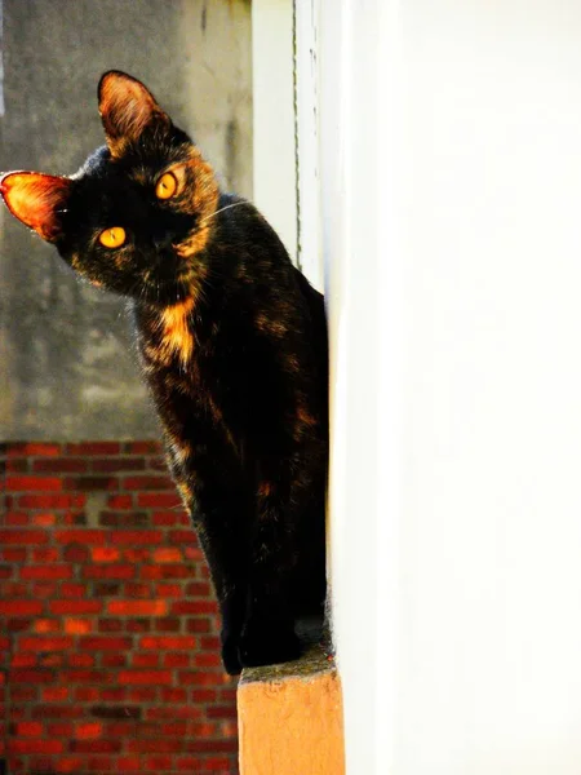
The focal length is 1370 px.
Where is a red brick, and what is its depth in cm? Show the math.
Location: (50, 501)
Opposite edges: (18, 501), (84, 501)
Apparent size = 84 − 18 = 66 px
Physical size ≈ 21.0 cm
Depth = focal length × physical size / apparent size = 1370 × 21.0 / 66 = 435.9 cm
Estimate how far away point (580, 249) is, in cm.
125.0
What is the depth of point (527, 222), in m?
1.265
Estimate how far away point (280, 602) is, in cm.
209.2
